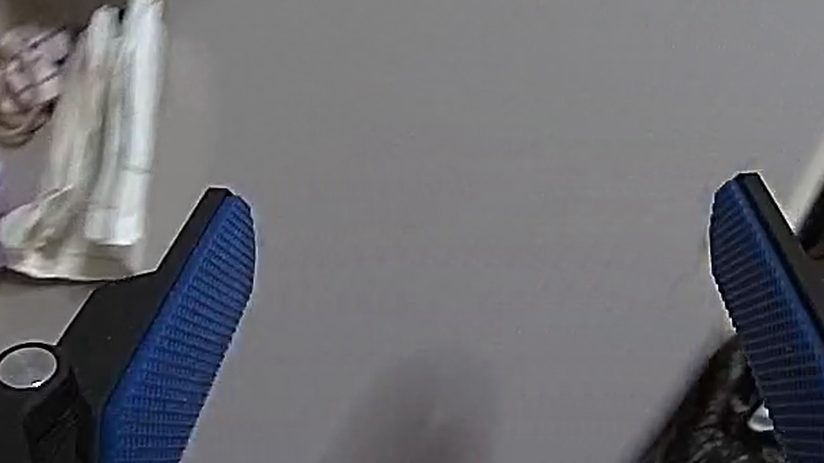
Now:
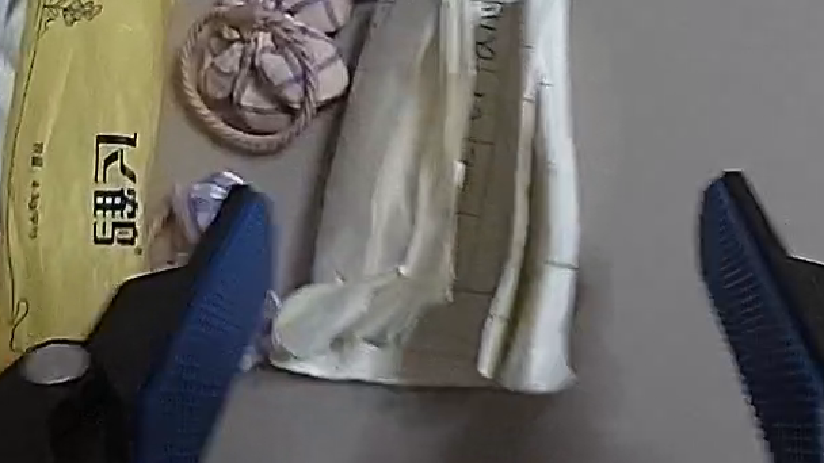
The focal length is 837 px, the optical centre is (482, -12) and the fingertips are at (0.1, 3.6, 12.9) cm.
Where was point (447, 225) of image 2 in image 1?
[90, 159]
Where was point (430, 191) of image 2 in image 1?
[83, 141]
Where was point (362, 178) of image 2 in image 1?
[53, 141]
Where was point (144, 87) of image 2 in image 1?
out of view
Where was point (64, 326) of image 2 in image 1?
out of view
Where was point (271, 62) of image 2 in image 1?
[15, 79]
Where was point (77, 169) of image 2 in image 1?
out of view
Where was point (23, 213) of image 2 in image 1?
out of view
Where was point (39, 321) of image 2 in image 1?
out of view
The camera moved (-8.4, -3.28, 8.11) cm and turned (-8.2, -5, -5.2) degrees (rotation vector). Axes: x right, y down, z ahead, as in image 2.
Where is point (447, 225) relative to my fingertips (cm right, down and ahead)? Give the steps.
Match in image 1: (90, 159)
Lens distortion: too large to triangulate
Depth ~ 13.5 cm
Right of the camera ~ -0.6 cm
Down from the camera ~ 4.0 cm
Offset = (right, down, depth) - fingertips = (-0.6, 4.0, 13.5) - (0.1, 3.6, 12.9) = (-0.7, 0.4, 0.6) cm
Between the fingers? yes
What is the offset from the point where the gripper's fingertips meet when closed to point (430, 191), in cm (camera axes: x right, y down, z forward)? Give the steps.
Match in image 1: (83, 141)
Lens distortion: too large to triangulate
Depth ~ 13.8 cm
Right of the camera = (x - centre x) * depth / focal length = (430 - 482) * 13.8 / 837 = -0.9 cm
Down from the camera = (y - centre y) * depth / focal length = (191 - (-12)) * 13.8 / 837 = 3.3 cm
Offset = (right, down, depth) - fingertips = (-0.9, 3.3, 13.8) - (0.1, 3.6, 12.9) = (-1.0, -0.3, 0.9) cm
Between the fingers? maybe
